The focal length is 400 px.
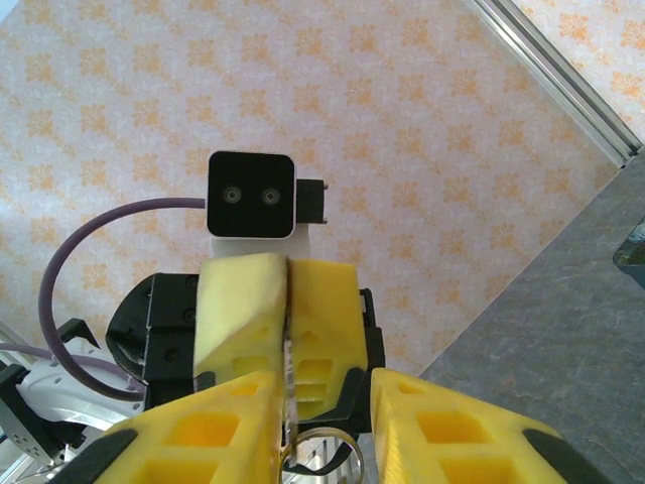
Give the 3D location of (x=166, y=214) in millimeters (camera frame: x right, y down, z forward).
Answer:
(-288, -44, 708)

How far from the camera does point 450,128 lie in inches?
27.69

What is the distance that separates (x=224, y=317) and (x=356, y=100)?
65.1 centimetres

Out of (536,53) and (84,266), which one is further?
(84,266)

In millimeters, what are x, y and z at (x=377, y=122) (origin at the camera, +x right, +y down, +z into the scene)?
(90, -206, 700)

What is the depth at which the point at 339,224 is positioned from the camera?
2.346 feet

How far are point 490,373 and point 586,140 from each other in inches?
18.78

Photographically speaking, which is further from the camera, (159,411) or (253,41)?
(253,41)

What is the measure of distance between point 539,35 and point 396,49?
0.784 feet

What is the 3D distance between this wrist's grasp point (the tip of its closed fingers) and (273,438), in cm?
1.9

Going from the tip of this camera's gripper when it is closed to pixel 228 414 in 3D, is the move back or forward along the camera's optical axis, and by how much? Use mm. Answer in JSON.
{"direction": "back", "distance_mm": 22}

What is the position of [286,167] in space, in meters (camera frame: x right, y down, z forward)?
(-0.019, -0.034, 0.192)

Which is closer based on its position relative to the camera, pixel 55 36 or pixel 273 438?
pixel 273 438

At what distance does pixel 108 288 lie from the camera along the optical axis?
28.30 inches

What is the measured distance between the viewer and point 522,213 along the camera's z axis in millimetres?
721

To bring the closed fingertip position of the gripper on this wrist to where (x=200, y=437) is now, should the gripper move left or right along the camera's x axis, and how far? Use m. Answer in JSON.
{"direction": "left", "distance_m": 0.024}

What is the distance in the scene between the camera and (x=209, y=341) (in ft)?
0.348

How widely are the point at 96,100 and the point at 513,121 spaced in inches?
29.21

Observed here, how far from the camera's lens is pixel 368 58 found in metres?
0.688

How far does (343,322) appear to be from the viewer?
0.358 feet

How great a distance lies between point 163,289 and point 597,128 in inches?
30.95

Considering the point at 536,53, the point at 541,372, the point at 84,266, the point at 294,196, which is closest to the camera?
the point at 294,196

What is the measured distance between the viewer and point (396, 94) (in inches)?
27.37

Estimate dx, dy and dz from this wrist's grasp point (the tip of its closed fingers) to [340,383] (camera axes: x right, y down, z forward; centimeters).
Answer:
(0.4, 0.8, 2.5)

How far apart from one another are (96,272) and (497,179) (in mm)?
751

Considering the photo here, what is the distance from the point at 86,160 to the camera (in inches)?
27.36

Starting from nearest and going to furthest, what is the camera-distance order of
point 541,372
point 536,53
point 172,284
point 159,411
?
point 159,411 < point 172,284 < point 541,372 < point 536,53
